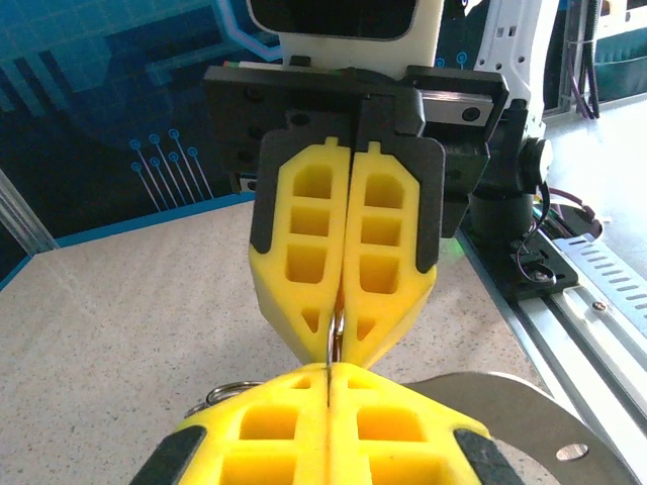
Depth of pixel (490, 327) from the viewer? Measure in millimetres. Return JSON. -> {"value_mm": 349}
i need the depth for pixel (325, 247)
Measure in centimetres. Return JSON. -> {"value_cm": 10.5}
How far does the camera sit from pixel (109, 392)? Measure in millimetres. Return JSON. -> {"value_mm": 398}
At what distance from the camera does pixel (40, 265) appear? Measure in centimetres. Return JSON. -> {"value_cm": 67.9}
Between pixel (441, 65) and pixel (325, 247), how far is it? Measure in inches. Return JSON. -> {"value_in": 24.0}
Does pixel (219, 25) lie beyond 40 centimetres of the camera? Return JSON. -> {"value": true}
